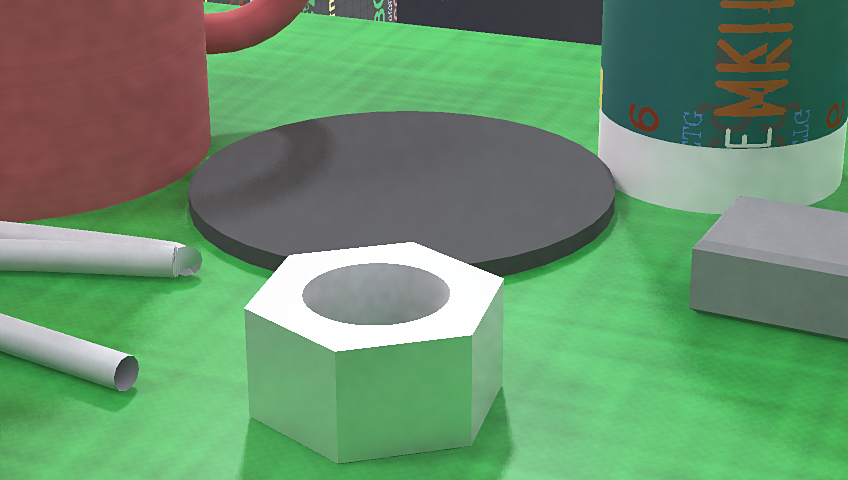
(1) need distance the nut at pixel 375,368 to the surface at 739,159
Options: 126 mm | 79 mm | 201 mm
Solution: 126 mm
(2) need distance the coaster at pixel 404,190 to the surface at 13,399
Options: 109 mm | 35 mm | 62 mm
Solution: 109 mm
(3) need distance the surface at 782,313 to the surface at 617,147
Options: 356 mm | 164 mm | 76 mm
Solution: 76 mm
(4) need distance the surface at 459,165 to the surface at 443,414
Options: 119 mm | 33 mm | 227 mm | 63 mm
Solution: 119 mm
(5) Along the viewing direction, how far away is the surface at 232,429?
Options: 473 mm | 750 mm | 298 mm
Solution: 298 mm
(6) Given 200 mm, is the surface at 782,313 nearer the camera than that?
Options: Yes | No
Solution: No
